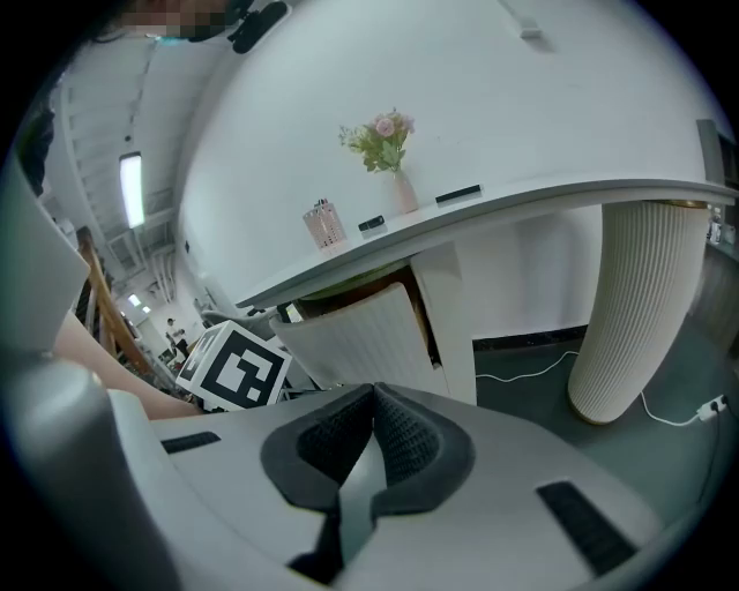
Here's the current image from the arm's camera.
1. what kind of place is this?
it's an indoor room with white walls, a dark floor and long ceiling lights.
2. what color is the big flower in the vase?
pale pink
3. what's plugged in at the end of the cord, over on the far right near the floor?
a white power strip or plug
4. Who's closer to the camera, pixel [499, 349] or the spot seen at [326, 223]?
The nearer one is the spot seen at [326, 223].
